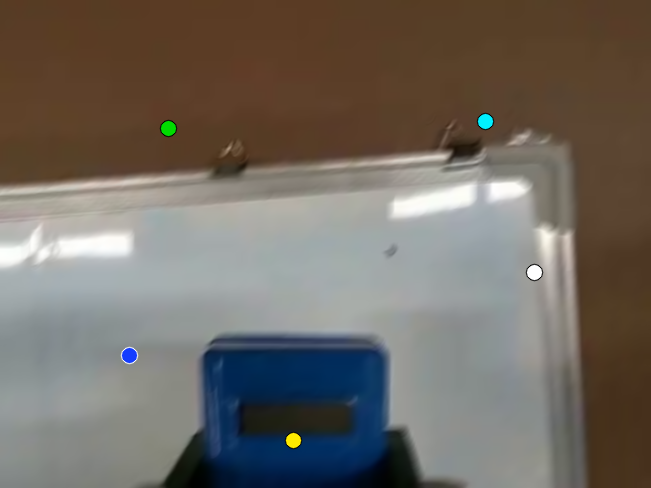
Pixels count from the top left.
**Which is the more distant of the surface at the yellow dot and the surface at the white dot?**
The surface at the white dot.

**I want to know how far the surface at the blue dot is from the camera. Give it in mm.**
256 mm.

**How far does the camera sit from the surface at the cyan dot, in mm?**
271 mm.

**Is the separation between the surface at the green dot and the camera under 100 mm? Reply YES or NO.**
NO.

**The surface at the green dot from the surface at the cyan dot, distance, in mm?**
168 mm.

